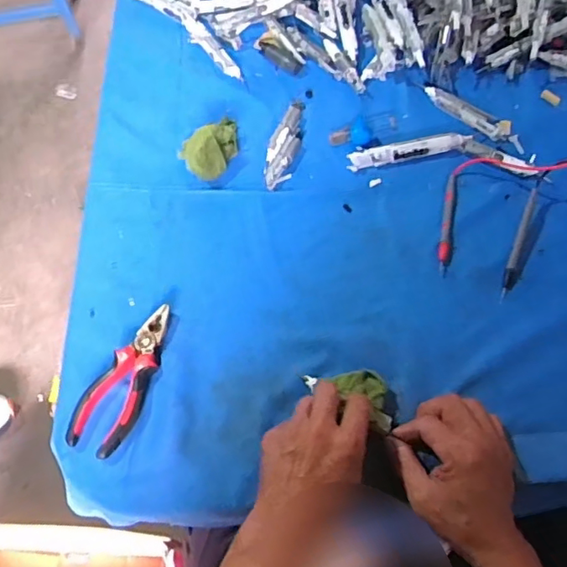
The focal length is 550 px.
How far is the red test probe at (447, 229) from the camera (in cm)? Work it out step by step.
Edges: (451, 174), (443, 274)
Real size parallel to the image plane ≈ 11.7 cm
Apparent size = sqrt((451 - 443)^2 + (274 - 174)^2) = 100 px
Depth = focal length * real size / apparent size = 550 * 11.7 / 100 = 64.3 cm
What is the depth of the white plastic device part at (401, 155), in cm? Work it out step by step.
Edges: (348, 162), (472, 137)
Real size parallel to the image plane ≈ 15.8 cm
Apparent size = sqrt((472 - 348)^2 + (162 - 137)^2) = 126 px
Depth = focal length * real size / apparent size = 550 * 15.8 / 126 = 69.0 cm
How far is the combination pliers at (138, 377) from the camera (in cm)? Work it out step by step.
Edges: (152, 313), (75, 445)
Real size parallel to the image plane ≈ 15.2 cm
Apparent size = sqrt((152 - 75)^2 + (445 - 313)^2) = 153 px
Depth = focal length * real size / apparent size = 550 * 15.2 / 153 = 54.6 cm
